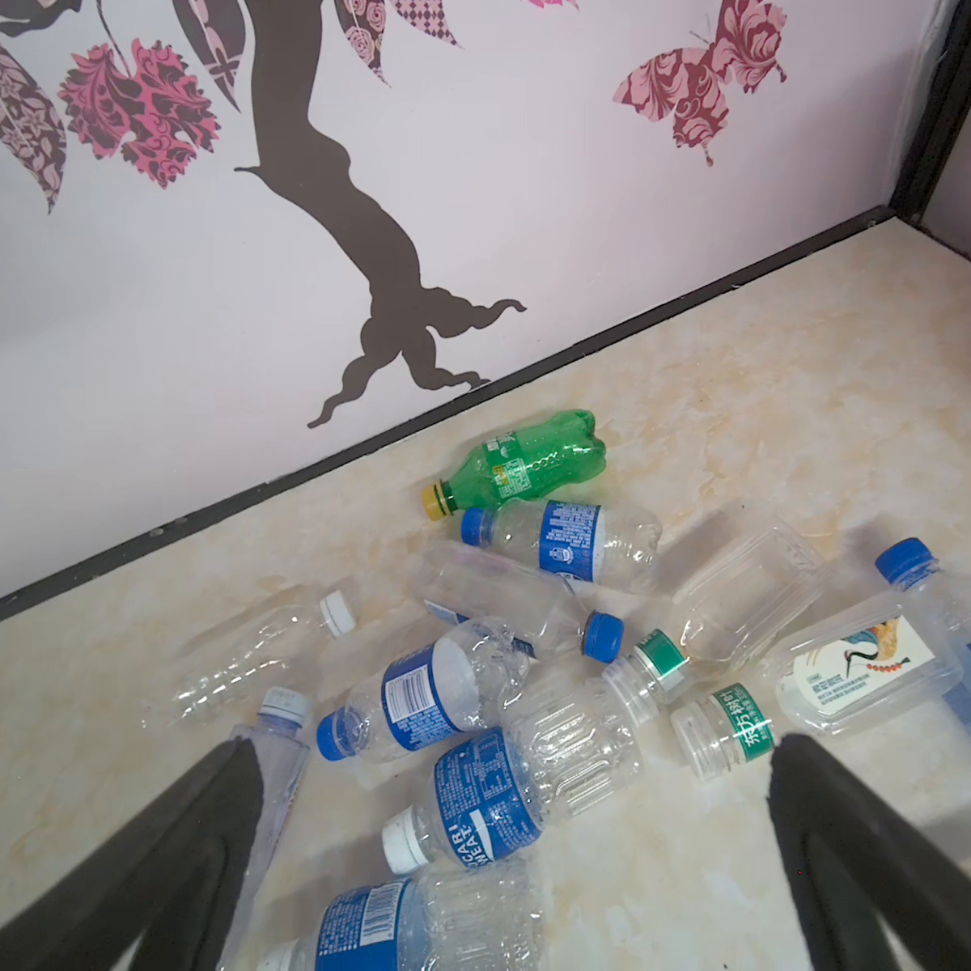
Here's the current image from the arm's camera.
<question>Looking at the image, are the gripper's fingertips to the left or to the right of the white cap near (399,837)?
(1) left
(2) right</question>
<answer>(2) right</answer>
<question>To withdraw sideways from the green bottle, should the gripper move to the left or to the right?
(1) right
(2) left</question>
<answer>(2) left</answer>
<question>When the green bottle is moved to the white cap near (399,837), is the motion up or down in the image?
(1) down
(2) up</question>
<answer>(1) down</answer>
